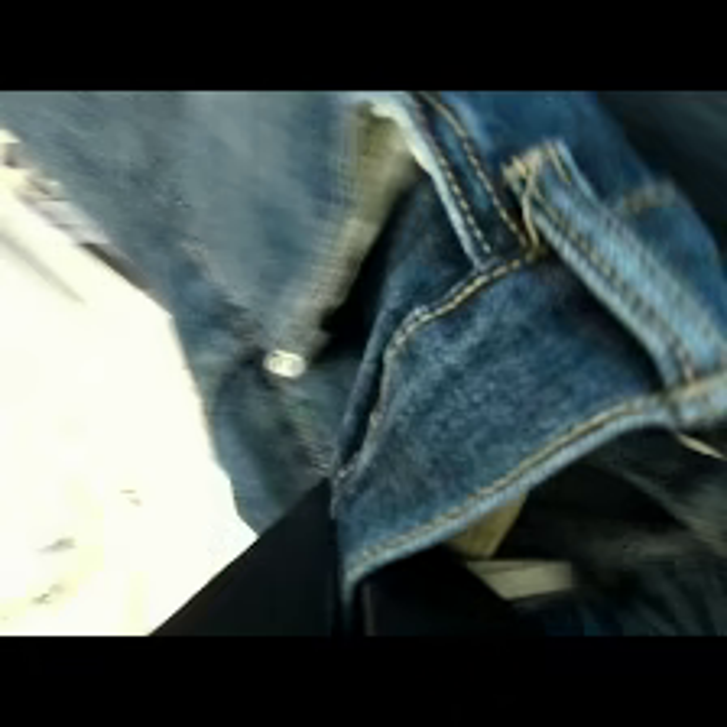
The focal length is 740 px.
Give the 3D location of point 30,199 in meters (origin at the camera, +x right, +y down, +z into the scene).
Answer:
(-0.145, -0.104, 0.378)

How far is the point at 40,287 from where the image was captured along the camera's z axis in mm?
401

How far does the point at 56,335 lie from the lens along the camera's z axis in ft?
1.331

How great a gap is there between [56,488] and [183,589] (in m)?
0.123

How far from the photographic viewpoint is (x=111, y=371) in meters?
0.375

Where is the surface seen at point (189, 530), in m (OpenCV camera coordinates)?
(-0.062, 0.063, 0.367)

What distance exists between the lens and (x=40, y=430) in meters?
0.454

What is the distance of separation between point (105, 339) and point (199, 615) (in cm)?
28.7

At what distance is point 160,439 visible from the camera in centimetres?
36.2

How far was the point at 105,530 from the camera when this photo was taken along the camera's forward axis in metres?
0.430

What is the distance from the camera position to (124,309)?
0.350 metres

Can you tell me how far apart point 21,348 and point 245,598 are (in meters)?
0.378

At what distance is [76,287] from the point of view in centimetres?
37.5

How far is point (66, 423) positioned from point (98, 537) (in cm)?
6.9

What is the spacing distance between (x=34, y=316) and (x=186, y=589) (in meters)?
0.174

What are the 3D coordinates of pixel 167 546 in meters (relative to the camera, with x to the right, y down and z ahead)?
(-0.078, 0.075, 0.388)

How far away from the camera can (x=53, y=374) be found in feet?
1.383

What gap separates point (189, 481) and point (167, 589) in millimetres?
79
